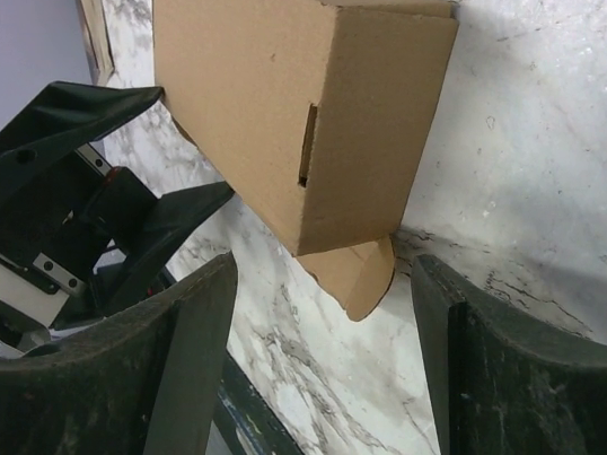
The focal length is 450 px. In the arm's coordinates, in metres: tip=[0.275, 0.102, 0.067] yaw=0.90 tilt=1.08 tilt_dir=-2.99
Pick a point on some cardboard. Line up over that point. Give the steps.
Cardboard: at (355, 274)
Spot straight below the gripper: (436, 231)
Gap right in the picture ≈ -0.039 m
Gap up in the picture ≈ -0.028 m
Picture right, in the arm's axes = (cos(yaw), sin(yaw)) = (cos(0.90), sin(0.90)) = (0.622, 0.783)
Picture up, in the arm's axes = (-sin(yaw), cos(yaw)) = (-0.783, 0.622)
Move = gap right × picture right + gap up × picture up = -0.039 × (0.622, 0.783) + (-0.028) × (-0.783, 0.622) = (-0.002, -0.048) m
New position = tip + move = (0.275, 0.102) + (-0.002, -0.048) = (0.273, 0.054) m
Length of the move = √((-0.002)² + (-0.048)²) = 0.048 m
Lined up already (within 0.02 m)? 0.048 ≥ 0.02, so no
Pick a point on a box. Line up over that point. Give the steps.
Box: at (300, 69)
Spot straight below the gripper: (436, 231)
Gap right in the picture ≈ -0.011 m
Gap up in the picture ≈ 0.063 m
Picture right, in the arm's axes = (cos(yaw), sin(yaw)) = (cos(0.90), sin(0.90)) = (0.622, 0.783)
Picture up, in the arm's axes = (-sin(yaw), cos(yaw)) = (-0.783, 0.622)
Move = gap right × picture right + gap up × picture up = -0.011 × (0.622, 0.783) + 0.063 × (-0.783, 0.622) = (-0.056, 0.031) m
New position = tip + move = (0.275, 0.102) + (-0.056, 0.031) = (0.219, 0.133) m
Length of the move = √((-0.056)² + 0.031²) = 0.064 m
Lined up already (within 0.02 m)? 0.064 ≥ 0.02, so no
